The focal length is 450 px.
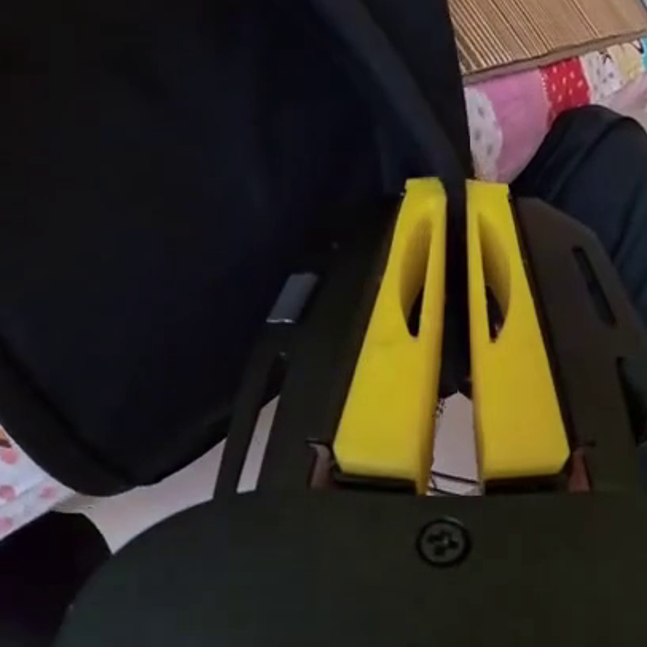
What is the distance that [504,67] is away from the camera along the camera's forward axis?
39.0cm

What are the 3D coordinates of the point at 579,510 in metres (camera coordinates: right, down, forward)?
(0.031, 0.027, 0.052)

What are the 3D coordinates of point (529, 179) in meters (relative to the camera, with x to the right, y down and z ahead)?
(0.248, -0.170, 0.487)

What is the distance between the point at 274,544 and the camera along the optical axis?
6.0cm

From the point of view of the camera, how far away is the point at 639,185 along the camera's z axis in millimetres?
404

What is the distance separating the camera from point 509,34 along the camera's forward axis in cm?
41.7

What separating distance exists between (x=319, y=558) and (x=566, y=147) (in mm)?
537

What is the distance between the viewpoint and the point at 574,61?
48.7 cm

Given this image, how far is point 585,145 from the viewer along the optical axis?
435 millimetres

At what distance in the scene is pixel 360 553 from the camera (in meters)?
0.058

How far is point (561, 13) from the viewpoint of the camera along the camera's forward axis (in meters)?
0.489

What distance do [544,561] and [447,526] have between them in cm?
1.3

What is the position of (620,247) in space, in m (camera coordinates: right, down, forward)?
(0.318, -0.069, 0.410)

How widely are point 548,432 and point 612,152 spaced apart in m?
0.505

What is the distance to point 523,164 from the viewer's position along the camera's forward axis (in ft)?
1.540

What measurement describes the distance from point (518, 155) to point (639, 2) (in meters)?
0.710
